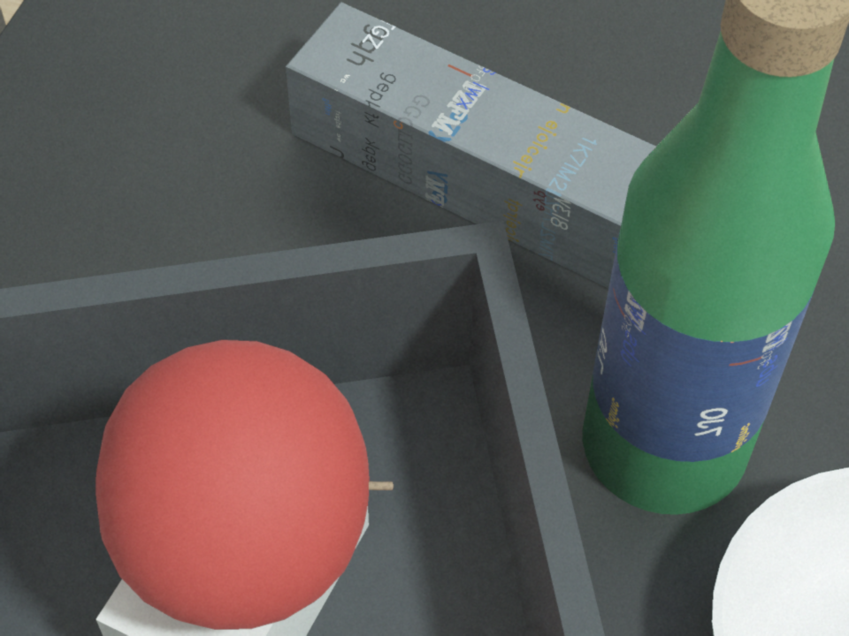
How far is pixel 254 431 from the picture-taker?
43.9 cm

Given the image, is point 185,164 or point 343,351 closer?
point 343,351

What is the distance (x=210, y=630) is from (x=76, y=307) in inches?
4.45

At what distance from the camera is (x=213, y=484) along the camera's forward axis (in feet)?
1.422

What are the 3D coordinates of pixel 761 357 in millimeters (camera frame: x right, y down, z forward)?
(100, 12, 487)

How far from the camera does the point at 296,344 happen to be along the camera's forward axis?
56.7cm

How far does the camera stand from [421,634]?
54.3 cm

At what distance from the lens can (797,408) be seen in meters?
0.594

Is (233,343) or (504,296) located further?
(504,296)

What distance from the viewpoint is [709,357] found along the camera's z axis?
1.579ft

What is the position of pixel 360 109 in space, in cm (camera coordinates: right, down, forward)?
(-2.4, -7.9, 61.9)

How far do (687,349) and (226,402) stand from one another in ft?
0.449

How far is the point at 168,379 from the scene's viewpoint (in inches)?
17.79

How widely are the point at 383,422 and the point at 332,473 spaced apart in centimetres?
13.9

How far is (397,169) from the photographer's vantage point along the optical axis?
637mm

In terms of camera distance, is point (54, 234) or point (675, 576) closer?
point (675, 576)

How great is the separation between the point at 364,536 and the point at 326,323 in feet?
0.244
